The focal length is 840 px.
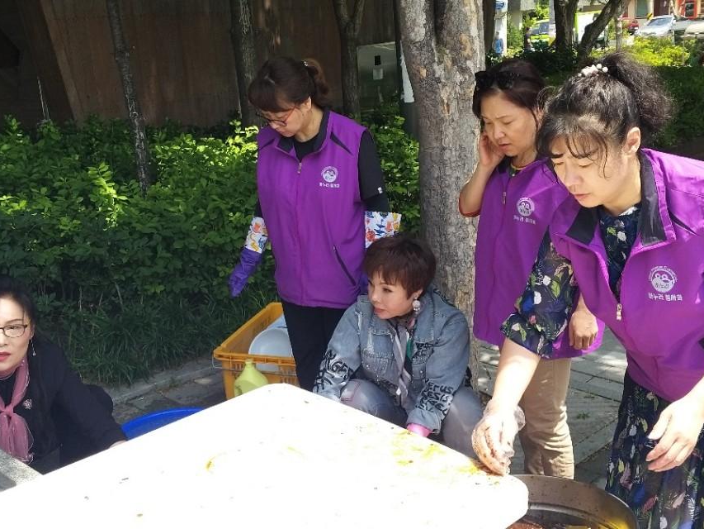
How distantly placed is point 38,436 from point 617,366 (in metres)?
3.25

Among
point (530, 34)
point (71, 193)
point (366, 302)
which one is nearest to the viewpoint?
point (366, 302)

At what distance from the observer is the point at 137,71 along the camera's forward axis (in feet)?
28.2

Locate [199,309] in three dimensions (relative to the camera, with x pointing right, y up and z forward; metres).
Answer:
(-0.93, -0.27, 5.08)

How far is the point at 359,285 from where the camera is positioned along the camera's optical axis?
330 cm

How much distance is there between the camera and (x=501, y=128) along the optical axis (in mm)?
2613

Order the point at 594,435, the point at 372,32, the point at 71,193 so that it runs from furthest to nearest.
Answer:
the point at 372,32, the point at 71,193, the point at 594,435

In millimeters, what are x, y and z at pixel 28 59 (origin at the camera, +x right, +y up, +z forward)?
(-3382, 2144, 8728)

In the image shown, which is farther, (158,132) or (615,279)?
(158,132)

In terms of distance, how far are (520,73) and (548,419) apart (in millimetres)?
1144

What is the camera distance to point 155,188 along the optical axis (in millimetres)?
5287

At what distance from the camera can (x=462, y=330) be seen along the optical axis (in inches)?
113

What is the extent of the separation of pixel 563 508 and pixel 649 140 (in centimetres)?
87

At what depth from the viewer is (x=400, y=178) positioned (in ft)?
19.7

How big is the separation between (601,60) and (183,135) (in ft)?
18.8

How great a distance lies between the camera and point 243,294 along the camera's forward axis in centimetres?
525

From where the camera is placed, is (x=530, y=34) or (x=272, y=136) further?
(x=530, y=34)

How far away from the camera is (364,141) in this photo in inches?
126

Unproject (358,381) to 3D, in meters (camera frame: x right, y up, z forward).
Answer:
(0.02, -0.40, 2.90)

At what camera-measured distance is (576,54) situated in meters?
12.4

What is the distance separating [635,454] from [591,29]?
1075cm

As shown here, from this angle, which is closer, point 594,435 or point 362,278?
point 362,278

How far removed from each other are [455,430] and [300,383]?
1026mm
